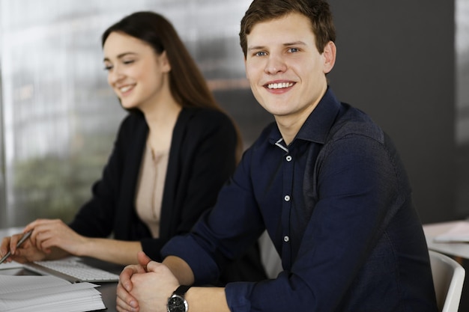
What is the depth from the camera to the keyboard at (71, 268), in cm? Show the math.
Edge pixels: (25, 264), (118, 277)
True span parallel to the image plane ≈ 17.9 cm
Span in the image = √((118 − 25)² + (277 − 264)²) = 94 px
Focal length ≈ 980 px
Depth = focal length × true span / span in the image = 980 × 17.9 / 94 = 186.6 cm
